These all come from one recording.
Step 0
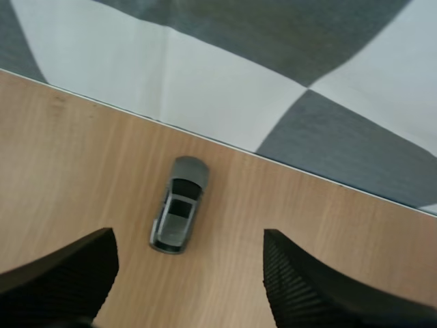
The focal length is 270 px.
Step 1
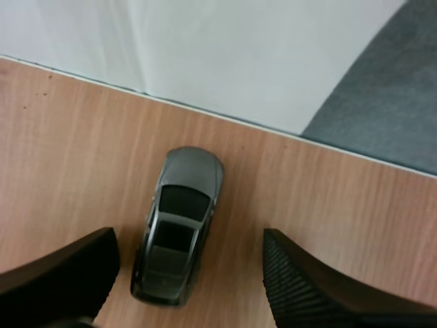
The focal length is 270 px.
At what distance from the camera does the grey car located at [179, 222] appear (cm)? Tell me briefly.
Depth: 9.9 centimeters.
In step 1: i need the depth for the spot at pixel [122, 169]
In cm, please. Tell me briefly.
About 11.0 centimeters from the camera.
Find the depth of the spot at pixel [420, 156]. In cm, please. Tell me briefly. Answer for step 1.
About 11.8 centimeters.
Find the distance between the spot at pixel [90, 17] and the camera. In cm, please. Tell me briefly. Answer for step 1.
11.1 centimeters or so.
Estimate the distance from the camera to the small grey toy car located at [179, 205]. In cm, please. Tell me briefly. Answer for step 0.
Around 17.2 centimeters.
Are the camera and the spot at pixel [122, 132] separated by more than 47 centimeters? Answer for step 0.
no
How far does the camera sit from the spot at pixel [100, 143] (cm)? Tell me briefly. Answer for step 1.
About 11.0 centimeters.
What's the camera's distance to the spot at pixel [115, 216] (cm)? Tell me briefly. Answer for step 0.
18.5 centimeters from the camera.
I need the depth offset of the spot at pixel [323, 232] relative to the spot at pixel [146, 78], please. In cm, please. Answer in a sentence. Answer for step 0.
The spot at pixel [323, 232] is farther by 4.9 centimeters.
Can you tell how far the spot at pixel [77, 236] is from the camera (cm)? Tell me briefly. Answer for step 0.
Roughly 17.9 centimeters from the viewpoint.
